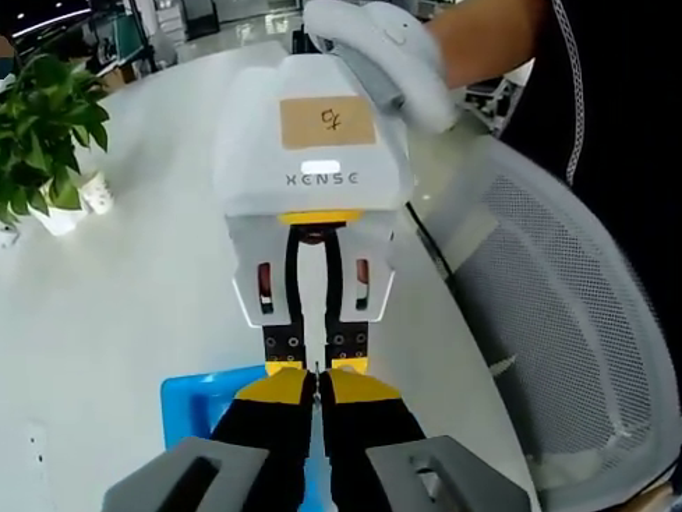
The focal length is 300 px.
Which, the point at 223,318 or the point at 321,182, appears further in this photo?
the point at 223,318

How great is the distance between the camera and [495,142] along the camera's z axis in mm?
281

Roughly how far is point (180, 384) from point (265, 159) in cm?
24.4

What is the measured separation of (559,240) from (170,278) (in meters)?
0.472

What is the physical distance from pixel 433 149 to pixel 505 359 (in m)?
1.725

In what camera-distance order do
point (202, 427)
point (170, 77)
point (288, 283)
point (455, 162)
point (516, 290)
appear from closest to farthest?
1. point (288, 283)
2. point (202, 427)
3. point (516, 290)
4. point (170, 77)
5. point (455, 162)

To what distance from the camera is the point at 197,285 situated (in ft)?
1.129

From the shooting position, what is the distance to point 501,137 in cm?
29.5

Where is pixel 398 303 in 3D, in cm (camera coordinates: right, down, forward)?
(6.6, 5.4, 33.0)

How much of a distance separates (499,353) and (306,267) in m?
0.260

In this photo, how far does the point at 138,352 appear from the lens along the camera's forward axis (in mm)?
282

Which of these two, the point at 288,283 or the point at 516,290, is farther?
the point at 516,290

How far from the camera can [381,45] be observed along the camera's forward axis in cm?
7.0

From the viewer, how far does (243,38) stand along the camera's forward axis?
330.0cm

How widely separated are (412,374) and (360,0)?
18.430 feet

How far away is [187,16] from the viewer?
136.44 inches

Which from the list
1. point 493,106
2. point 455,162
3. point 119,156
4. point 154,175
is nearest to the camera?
point 154,175

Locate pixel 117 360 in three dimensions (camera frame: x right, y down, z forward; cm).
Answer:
(-27.1, 13.7, 27.1)

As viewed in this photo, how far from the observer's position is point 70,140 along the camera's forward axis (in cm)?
33.1

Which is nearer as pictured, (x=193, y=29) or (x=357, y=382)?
(x=357, y=382)

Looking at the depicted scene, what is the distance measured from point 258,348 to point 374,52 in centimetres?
29.4

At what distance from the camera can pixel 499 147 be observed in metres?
0.279

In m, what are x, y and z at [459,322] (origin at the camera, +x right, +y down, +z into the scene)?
(0.136, 0.077, 0.312)
